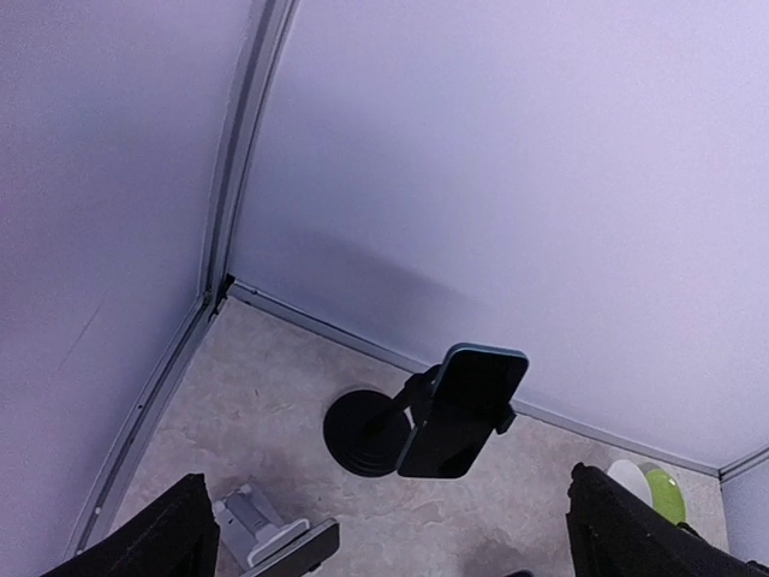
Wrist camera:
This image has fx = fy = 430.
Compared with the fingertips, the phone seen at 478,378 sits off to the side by 0.071 meters to the right.
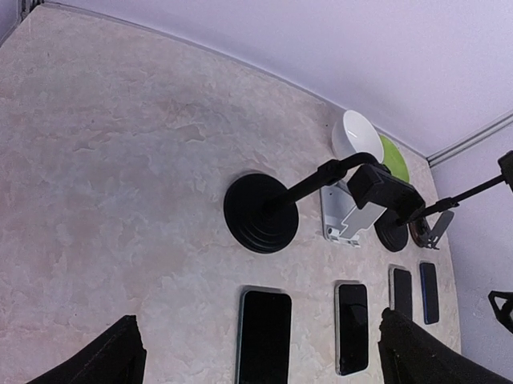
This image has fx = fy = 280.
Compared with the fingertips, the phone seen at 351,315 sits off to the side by 0.146 meters to the right.
